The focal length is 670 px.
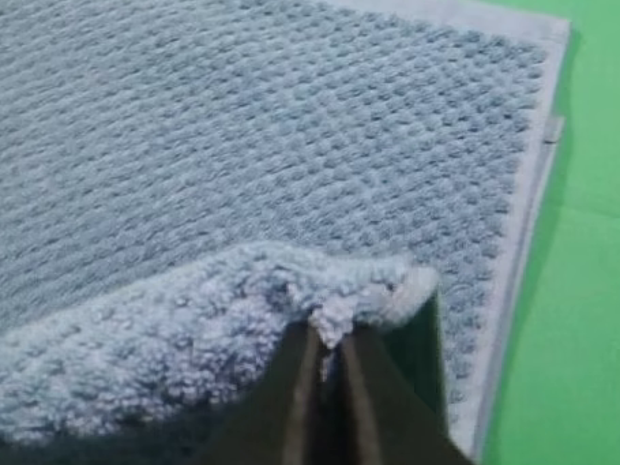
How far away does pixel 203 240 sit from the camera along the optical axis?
0.863 ft

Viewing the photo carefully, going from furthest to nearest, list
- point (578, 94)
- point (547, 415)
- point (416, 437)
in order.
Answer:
point (578, 94) → point (547, 415) → point (416, 437)

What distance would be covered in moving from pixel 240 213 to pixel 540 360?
0.414 ft

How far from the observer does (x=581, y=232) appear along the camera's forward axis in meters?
0.266

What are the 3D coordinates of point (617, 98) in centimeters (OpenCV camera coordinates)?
(13.0, -5.6, 27.9)

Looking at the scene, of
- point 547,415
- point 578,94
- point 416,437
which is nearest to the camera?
point 416,437

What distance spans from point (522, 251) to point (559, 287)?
22 millimetres

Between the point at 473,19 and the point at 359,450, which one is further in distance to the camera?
the point at 473,19

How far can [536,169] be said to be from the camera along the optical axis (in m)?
0.262

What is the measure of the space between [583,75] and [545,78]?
1.08 inches

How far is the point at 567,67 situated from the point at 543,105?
35 mm

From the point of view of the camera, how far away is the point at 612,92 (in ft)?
0.920

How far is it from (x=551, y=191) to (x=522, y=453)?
0.100 m

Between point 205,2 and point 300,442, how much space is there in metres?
0.257

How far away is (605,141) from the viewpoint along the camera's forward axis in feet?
0.901

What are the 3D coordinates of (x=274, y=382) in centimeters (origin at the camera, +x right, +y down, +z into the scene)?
(-0.5, 2.1, 9.6)

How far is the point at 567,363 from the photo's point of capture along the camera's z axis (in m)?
0.252

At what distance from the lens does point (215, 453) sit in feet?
0.262

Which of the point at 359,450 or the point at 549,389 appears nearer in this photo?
the point at 359,450

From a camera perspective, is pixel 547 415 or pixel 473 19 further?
pixel 473 19

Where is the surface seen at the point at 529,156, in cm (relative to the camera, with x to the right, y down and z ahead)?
(8.6, -3.0, 26.1)

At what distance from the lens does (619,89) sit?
11.03 inches

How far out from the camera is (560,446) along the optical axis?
243 mm
